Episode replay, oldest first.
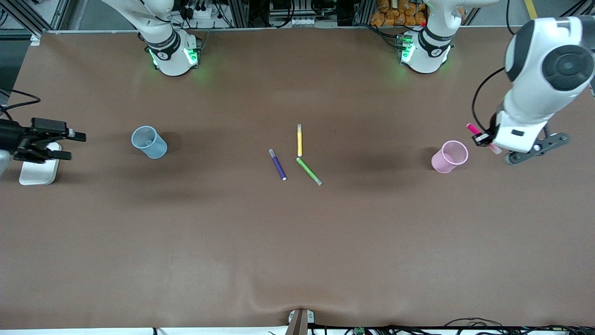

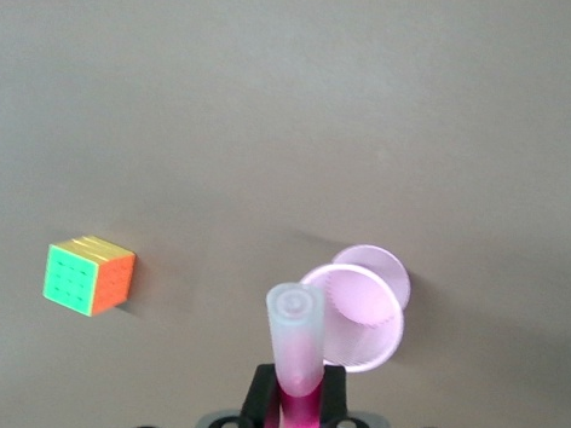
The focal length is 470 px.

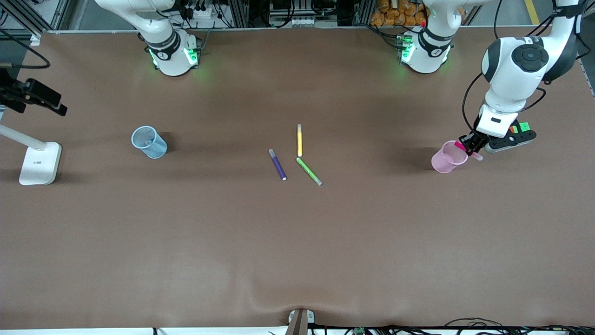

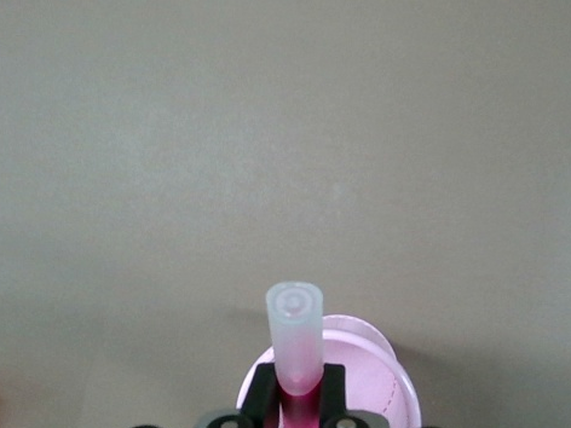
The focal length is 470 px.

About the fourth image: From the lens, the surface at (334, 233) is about 0.326 meters away.
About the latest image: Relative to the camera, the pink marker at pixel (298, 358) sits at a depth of 0.138 meters.
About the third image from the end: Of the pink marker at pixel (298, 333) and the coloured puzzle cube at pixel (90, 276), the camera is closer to the pink marker.
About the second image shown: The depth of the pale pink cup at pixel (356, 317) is 0.453 meters.
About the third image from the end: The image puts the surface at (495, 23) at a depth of 0.390 meters.
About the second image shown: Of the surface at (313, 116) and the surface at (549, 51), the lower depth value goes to the surface at (549, 51).
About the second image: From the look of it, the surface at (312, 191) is 0.463 meters from the camera.
